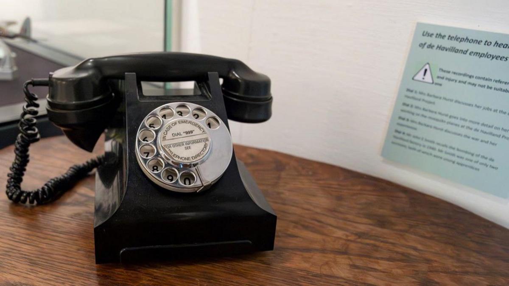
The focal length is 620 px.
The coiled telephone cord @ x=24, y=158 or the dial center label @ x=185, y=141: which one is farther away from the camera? The coiled telephone cord
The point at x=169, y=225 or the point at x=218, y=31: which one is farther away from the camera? The point at x=218, y=31
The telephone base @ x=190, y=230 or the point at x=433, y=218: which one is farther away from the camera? The point at x=433, y=218
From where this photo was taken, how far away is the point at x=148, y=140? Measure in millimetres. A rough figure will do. 497 mm
